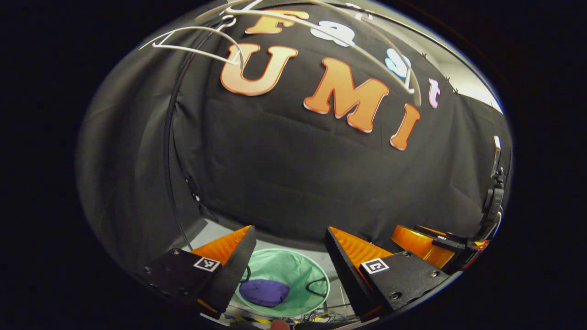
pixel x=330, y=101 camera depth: 21.7 in
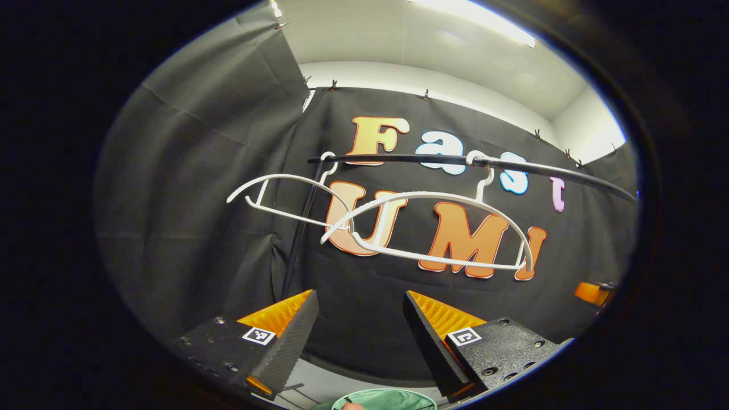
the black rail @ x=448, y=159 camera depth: 10.8 in
